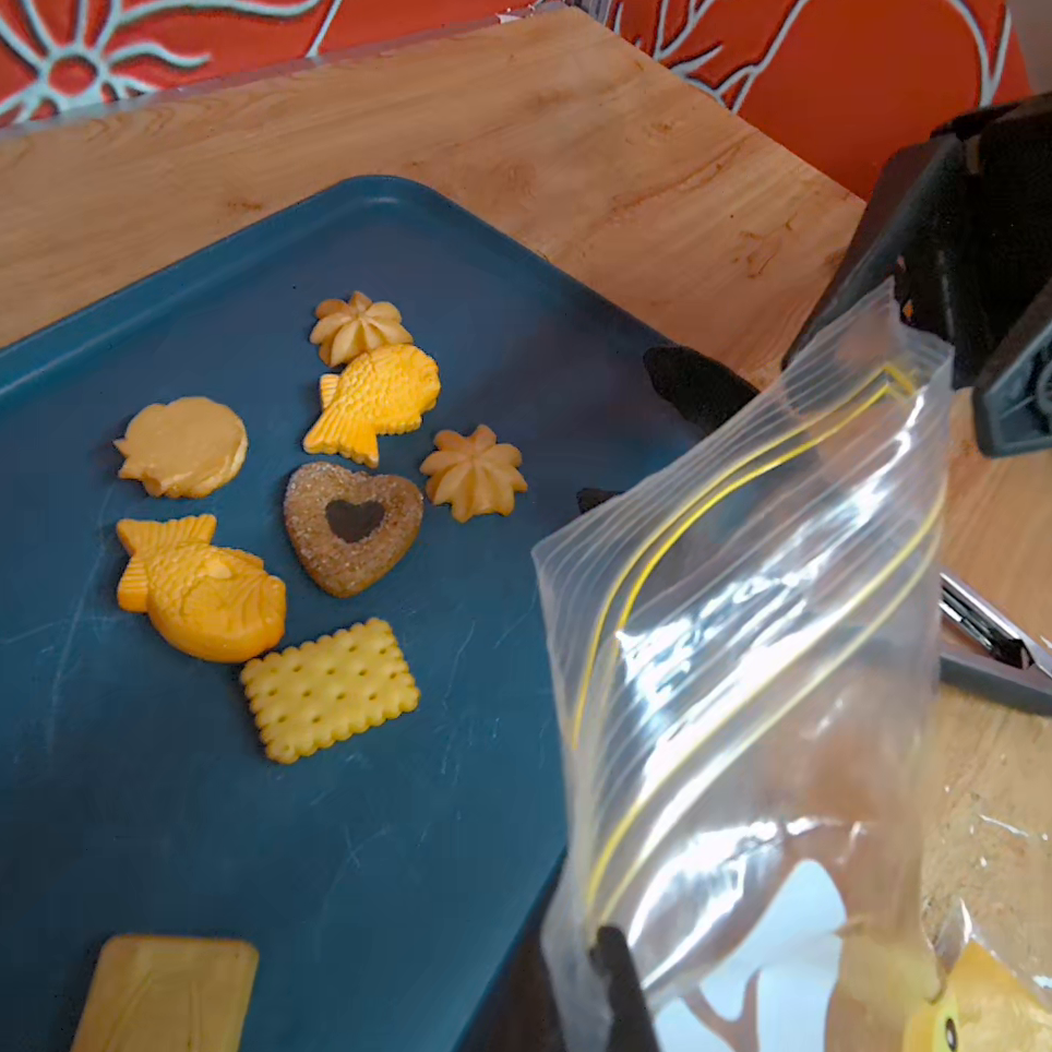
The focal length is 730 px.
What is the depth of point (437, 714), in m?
0.244
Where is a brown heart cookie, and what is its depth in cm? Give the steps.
Position in the image: (349, 512)
Opposite edges: (283, 520), (412, 545)
Apparent size = sqrt((412 - 283)^2 + (545 - 520)^2) = 131 px
True size ≈ 4.5 cm
Depth = focal length * true size / apparent size = 730 * 4.5 / 131 = 25.1 cm
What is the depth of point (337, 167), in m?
0.412
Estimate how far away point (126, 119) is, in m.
0.382
